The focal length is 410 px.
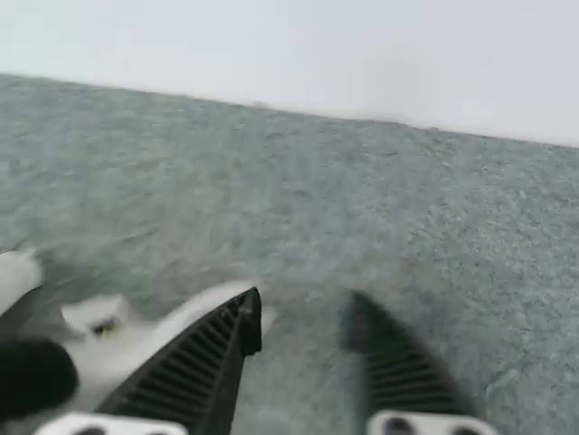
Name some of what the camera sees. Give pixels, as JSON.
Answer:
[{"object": "knob", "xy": [26, 376]}]

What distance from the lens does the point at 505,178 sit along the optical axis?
0.369 meters

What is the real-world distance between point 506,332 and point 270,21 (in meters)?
0.296

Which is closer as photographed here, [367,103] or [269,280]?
[269,280]

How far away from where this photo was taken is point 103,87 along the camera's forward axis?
1.272 ft

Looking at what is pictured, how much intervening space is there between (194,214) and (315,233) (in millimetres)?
94

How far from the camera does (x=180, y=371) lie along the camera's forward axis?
9.0cm

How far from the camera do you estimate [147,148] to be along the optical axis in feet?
1.156

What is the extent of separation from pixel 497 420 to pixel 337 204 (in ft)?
0.584

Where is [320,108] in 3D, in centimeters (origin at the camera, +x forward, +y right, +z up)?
(40.6, 2.2, 10.9)

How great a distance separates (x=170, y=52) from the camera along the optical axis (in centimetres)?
36.5

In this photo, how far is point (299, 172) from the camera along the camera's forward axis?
0.344m

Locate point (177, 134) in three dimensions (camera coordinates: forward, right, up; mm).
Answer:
(362, -107, 74)

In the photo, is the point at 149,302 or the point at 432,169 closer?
the point at 149,302

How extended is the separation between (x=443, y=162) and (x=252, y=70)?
19.3 centimetres

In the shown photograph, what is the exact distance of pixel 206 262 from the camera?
294mm

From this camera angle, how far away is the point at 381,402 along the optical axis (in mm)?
85
